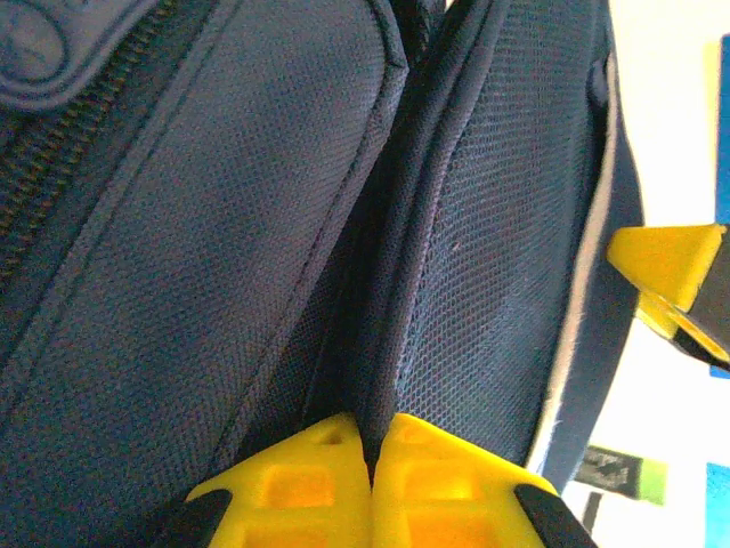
deeper object, pixel (645, 396) vs pixel (116, 147): pixel (645, 396)
camera range to pixel (188, 126) (mm): 67
distance from camera to pixel (390, 373) (mm): 85
lens-to-pixel (107, 400) distance (mm): 63
